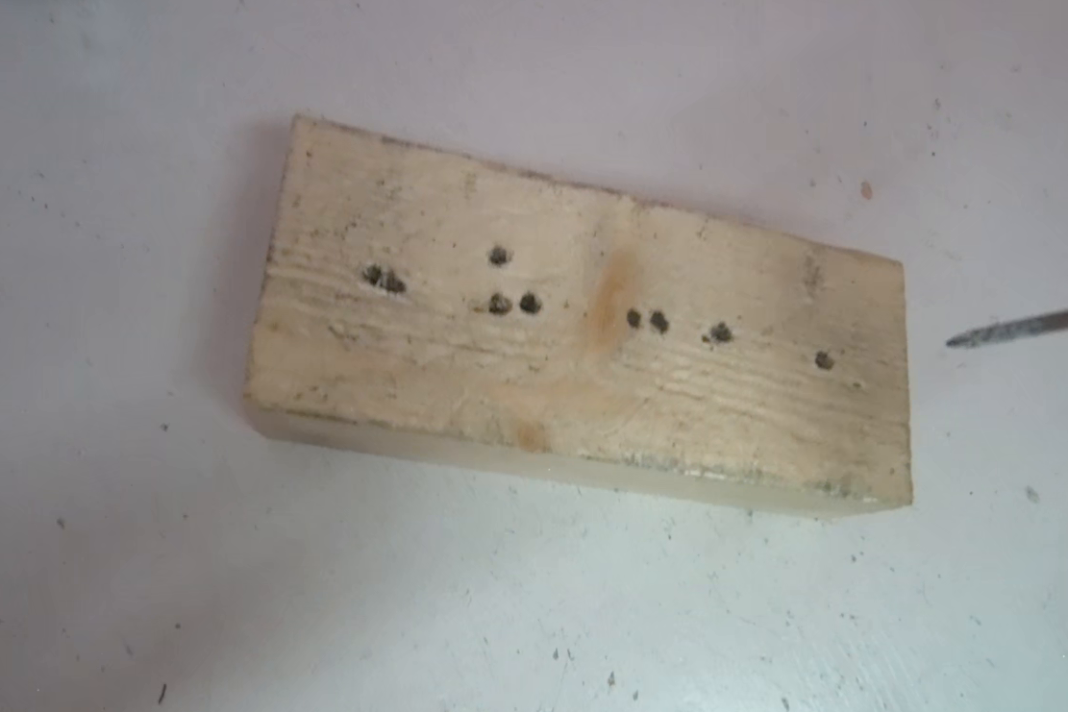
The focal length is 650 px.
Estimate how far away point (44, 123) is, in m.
0.200
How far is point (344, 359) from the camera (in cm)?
16.9
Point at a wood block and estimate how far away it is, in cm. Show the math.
Location: (575, 326)
Edges: (264, 271), (910, 396)
Size in pixels = sqrt((910 - 264)^2 + (396 - 271)^2) = 658 px
Physical size: about 19.9 cm
Distance from the camera = focal length * physical size / size in pixels = 650 * 19.9 / 658 = 19.7 cm
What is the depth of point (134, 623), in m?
0.181
